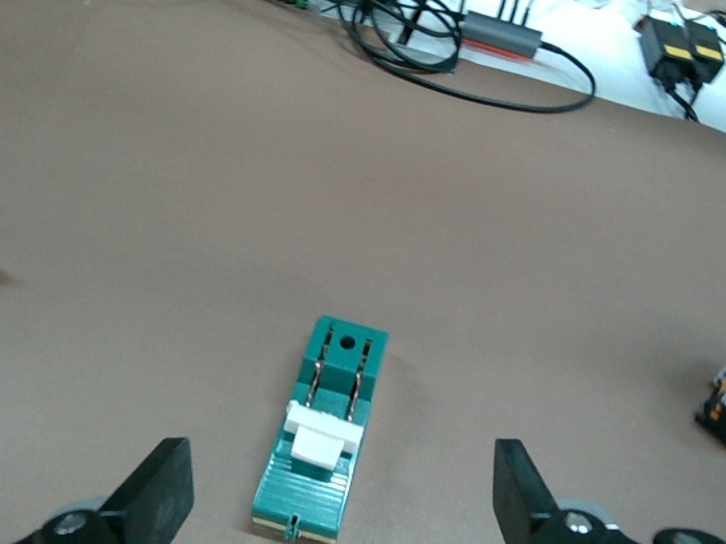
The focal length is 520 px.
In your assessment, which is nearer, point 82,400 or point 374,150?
point 82,400

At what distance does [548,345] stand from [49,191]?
37.2 centimetres

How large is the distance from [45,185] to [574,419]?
402mm

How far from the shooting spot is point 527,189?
452 mm

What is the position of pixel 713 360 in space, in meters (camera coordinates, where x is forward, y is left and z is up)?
(0.360, -0.255, -0.064)

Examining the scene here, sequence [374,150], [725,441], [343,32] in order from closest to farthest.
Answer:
[725,441], [374,150], [343,32]

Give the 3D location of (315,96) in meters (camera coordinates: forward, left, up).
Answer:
(0.494, 0.045, 0.167)

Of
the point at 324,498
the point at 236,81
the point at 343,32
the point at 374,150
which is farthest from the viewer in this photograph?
the point at 343,32

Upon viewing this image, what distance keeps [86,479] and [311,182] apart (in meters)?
0.257

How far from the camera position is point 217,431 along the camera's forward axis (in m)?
0.286

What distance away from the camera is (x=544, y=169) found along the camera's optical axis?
473 mm

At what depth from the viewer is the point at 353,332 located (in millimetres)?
282

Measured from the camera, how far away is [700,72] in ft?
2.028

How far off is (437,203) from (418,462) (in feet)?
0.706

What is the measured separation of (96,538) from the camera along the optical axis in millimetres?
101

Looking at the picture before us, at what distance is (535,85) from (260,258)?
380 mm

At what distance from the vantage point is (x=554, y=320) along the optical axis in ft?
1.198

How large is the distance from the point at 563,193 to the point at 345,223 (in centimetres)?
20.4

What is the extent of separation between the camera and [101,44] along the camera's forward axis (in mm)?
500

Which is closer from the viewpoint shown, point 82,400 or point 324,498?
point 324,498

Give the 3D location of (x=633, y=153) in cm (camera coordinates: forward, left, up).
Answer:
(50.9, -27.5, 12.1)

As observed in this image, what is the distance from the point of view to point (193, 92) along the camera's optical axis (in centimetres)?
47.3

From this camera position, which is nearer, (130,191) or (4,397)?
(4,397)
